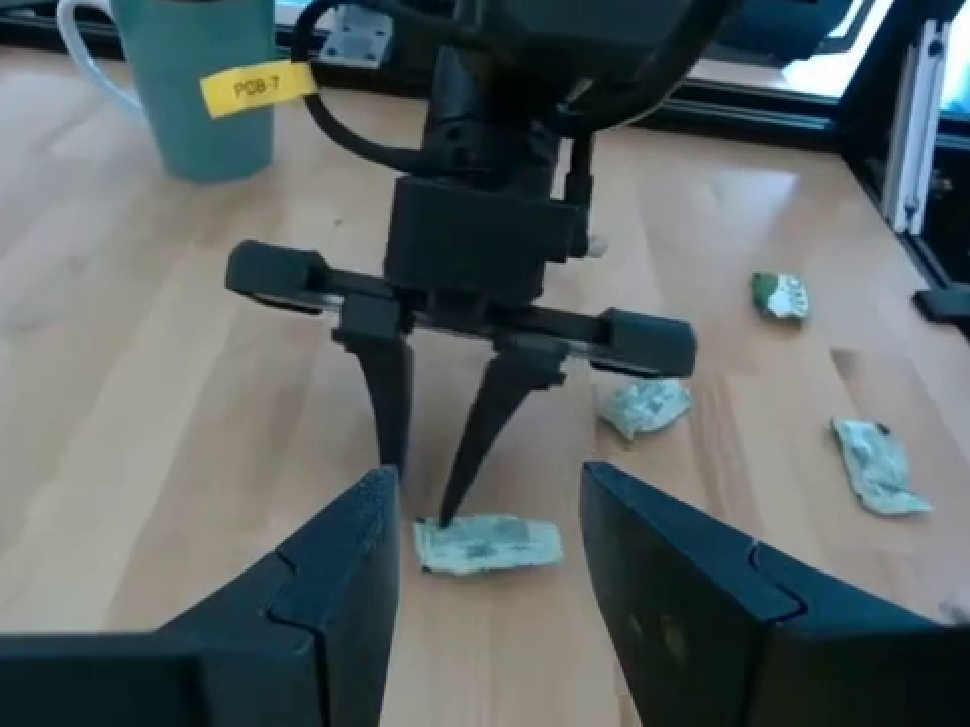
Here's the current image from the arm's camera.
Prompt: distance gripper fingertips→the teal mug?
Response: 356 mm

